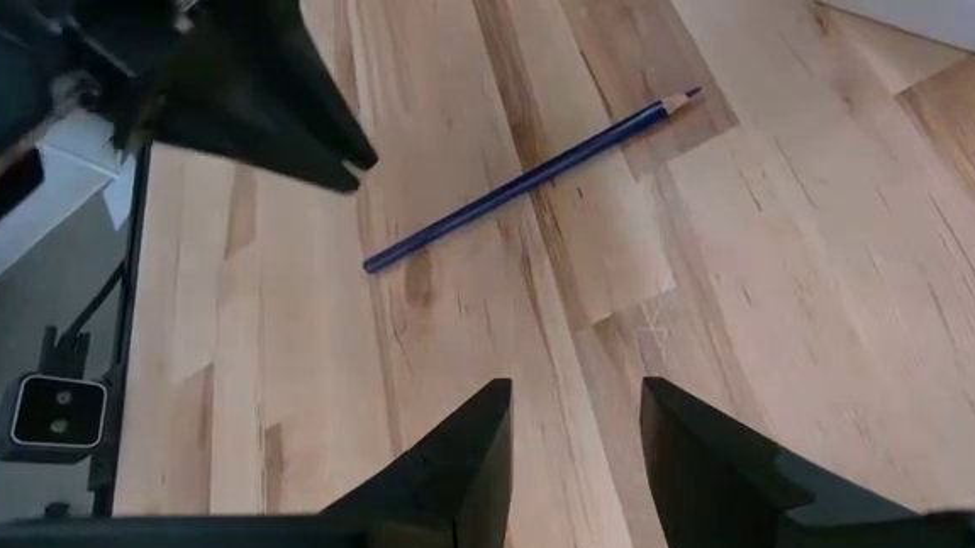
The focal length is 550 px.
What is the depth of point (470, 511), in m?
0.063
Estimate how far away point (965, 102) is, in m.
0.170
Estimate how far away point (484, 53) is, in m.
0.291
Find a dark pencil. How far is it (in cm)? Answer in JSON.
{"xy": [658, 111], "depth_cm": 22.1}
